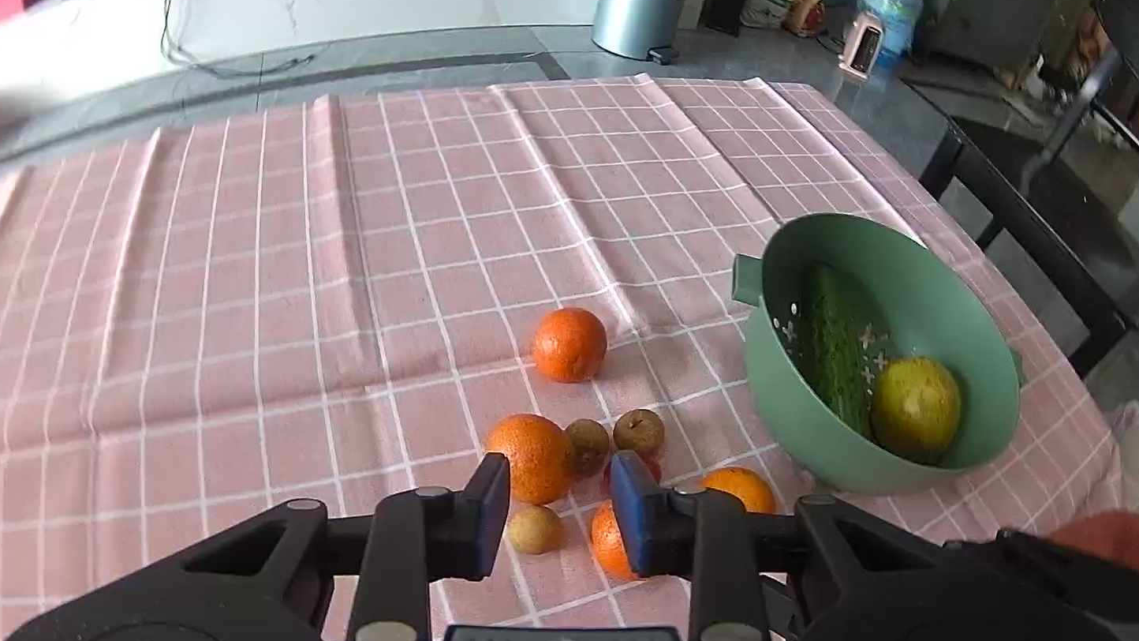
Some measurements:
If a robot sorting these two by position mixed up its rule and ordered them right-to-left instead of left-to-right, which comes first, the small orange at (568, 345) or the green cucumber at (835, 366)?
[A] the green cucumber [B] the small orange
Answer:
[A] the green cucumber
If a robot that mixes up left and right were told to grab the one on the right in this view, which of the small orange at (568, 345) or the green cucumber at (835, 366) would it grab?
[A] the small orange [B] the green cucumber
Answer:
[A] the small orange
